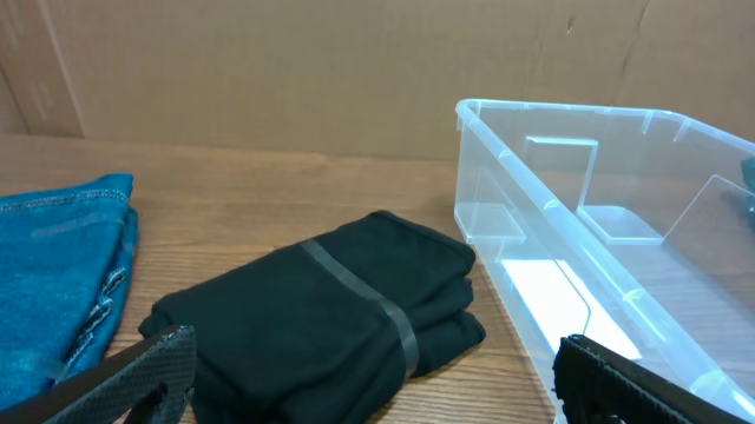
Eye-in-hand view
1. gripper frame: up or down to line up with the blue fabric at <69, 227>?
Move the gripper down.
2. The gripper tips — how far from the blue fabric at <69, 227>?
The gap is 351 mm.
